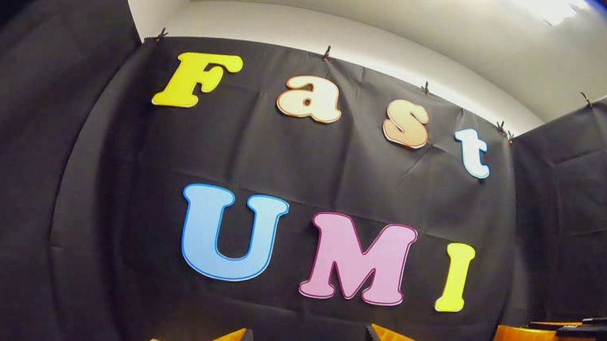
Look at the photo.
(1) What's the range from the camera to the spot at pixel (218, 171), in m? A rough figure will do. Digits only.
Solution: 0.81
(2) What's the range from the camera to the spot at pixel (402, 326), in m? A rough figure will do. Digits only.
Solution: 0.70
(3) What's the range from the camera to the spot at pixel (351, 53), in m? A rough figure will do. Digits only.
Solution: 1.94
(4) What's the range from the camera to the spot at pixel (269, 165), in m? A rough figure will do. Digits only.
Solution: 0.84
